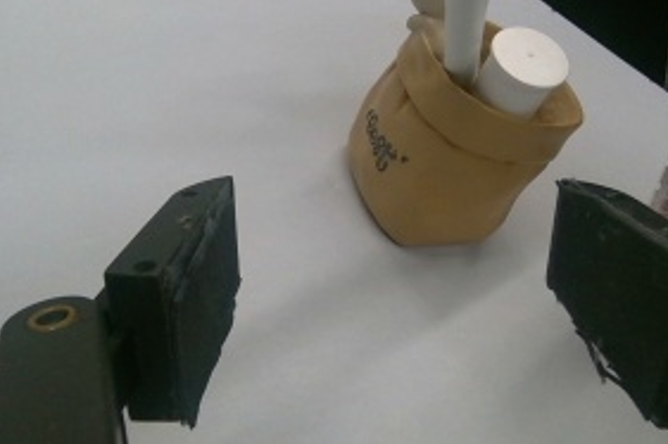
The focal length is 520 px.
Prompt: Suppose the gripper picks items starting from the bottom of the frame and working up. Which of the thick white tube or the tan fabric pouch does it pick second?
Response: the thick white tube

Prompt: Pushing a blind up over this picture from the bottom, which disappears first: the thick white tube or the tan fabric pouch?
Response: the tan fabric pouch

